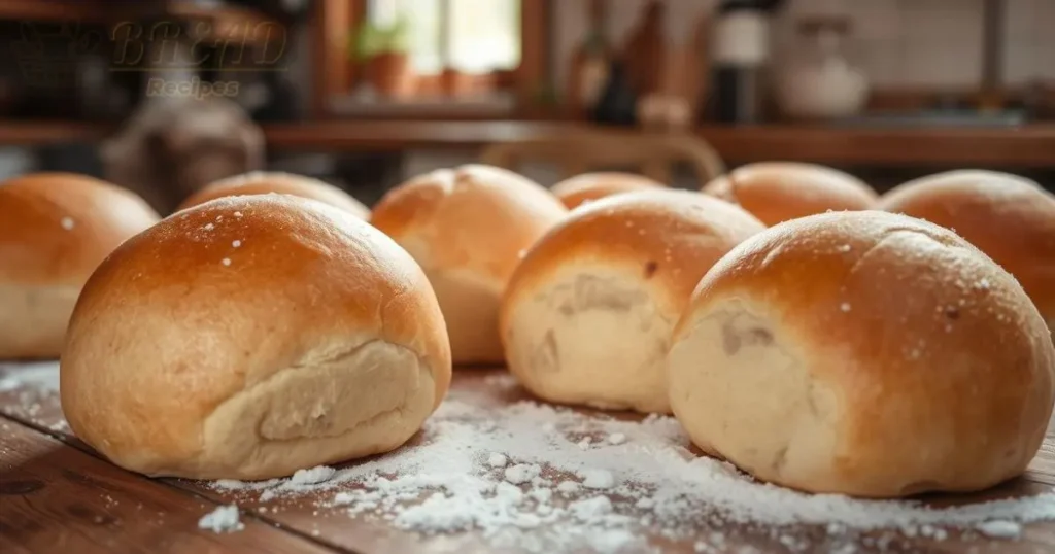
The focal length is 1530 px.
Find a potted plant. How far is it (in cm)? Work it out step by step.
Position in the image: (386, 57)
Edge pixels: (375, 24), (399, 97)
Size in the image = sqrt((399 - 375)**2 + (97 - 24)**2) = 77 px
True size ~ 17.3 cm
Distance from the camera = focal length * true size / size in the image = 1530 * 17.3 / 77 = 343.8 cm
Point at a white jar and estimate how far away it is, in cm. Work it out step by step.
Position in the image: (822, 79)
Edge pixels: (815, 118), (831, 23)
Size in the image = sqrt((831 - 815)**2 + (118 - 23)**2) = 96 px
True size ~ 18.8 cm
Distance from the camera = focal length * true size / size in the image = 1530 * 18.8 / 96 = 299.6 cm
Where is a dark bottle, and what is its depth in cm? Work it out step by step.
Position in the image: (616, 99)
Edge pixels: (614, 124), (620, 61)
Size in the image = sqrt((620 - 614)**2 + (124 - 61)**2) = 63 px
True size ~ 12.2 cm
Distance from the camera = focal length * true size / size in the image = 1530 * 12.2 / 63 = 296.3 cm
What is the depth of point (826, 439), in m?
1.423
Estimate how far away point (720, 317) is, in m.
1.466
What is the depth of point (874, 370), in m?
1.414
